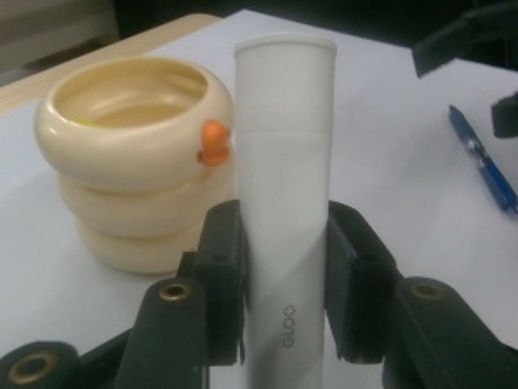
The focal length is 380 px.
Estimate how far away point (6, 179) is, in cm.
29.2
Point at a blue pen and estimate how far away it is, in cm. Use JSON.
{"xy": [496, 179], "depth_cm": 28.5}
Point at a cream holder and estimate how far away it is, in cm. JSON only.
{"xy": [134, 176], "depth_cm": 17.2}
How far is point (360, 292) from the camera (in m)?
0.076
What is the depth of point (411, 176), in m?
0.300
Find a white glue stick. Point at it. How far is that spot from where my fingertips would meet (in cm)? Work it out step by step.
Where the fingertips would meet: at (275, 233), depth ≈ 11.4 cm
White glue stick: at (285, 61), depth ≈ 8.2 cm
Forward = object depth − fingertip depth = 8.2 − 11.4 = -3.2 cm
Right of the fingertips ≈ 0.0 cm
Down from the fingertips ≈ -3.9 cm
Straight-line distance = √(forward² + right² + down²) = √((-3.2)² + 0.0² + (-3.9)²) = 5.0 cm
